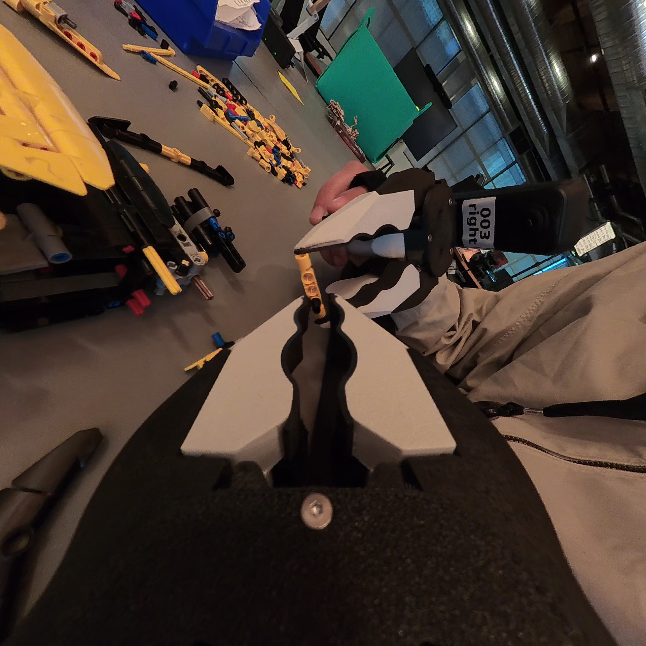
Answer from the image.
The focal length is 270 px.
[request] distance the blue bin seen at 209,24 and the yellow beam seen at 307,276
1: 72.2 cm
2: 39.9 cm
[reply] 2
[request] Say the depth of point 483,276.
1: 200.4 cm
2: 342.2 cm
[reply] 2
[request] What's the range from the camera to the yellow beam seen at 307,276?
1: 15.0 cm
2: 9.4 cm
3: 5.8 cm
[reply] 1
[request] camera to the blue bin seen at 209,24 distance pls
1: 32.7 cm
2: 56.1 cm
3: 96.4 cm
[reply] 1
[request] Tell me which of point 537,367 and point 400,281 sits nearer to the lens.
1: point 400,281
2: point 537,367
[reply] 1
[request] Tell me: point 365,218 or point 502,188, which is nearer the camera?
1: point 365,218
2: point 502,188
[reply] 1
